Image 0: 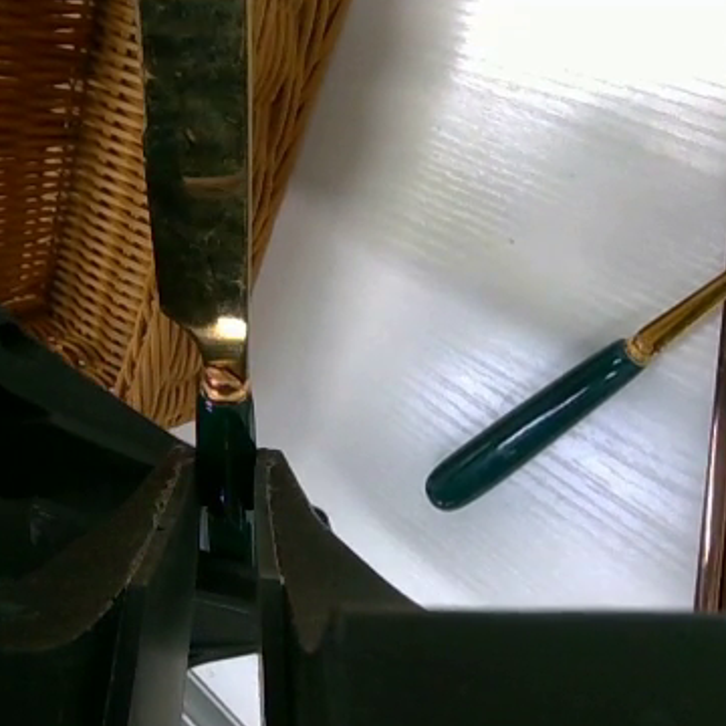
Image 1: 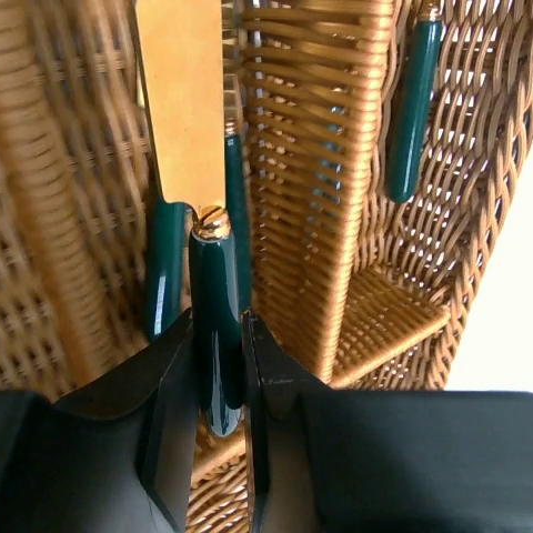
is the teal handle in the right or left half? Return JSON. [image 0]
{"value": "right"}
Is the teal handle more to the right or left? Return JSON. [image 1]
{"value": "right"}
